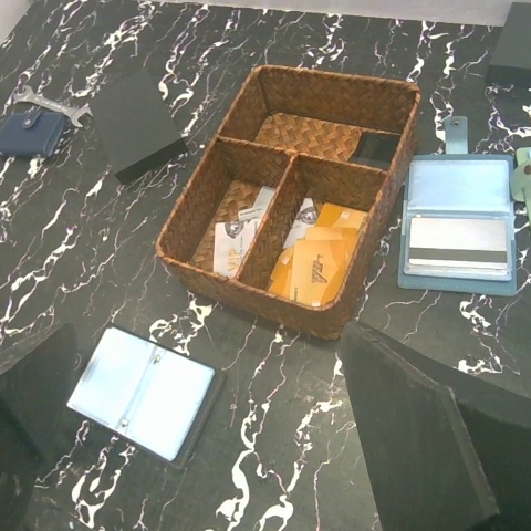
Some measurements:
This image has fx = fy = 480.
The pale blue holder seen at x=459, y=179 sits 18 inches from the gripper's fingertips.
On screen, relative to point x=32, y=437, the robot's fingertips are higher.
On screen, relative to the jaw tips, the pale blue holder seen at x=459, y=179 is higher.
